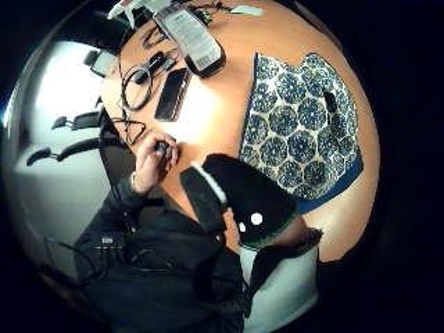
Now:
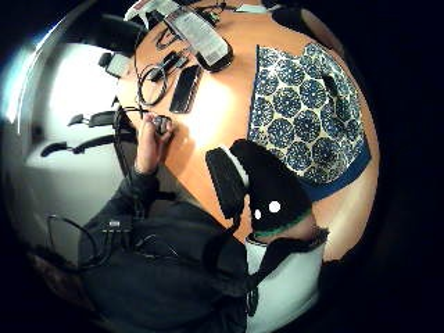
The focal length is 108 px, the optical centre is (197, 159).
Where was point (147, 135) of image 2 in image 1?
moved
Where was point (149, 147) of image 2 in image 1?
moved
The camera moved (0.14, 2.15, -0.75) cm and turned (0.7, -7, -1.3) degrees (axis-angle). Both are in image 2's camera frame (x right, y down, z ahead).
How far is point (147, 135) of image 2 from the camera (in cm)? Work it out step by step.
Match in image 1: it moved, so can't triangulate
Depth ≈ 17.1 cm
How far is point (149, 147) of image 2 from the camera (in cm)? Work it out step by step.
Match in image 1: it moved, so can't triangulate
Depth ≈ 18.1 cm
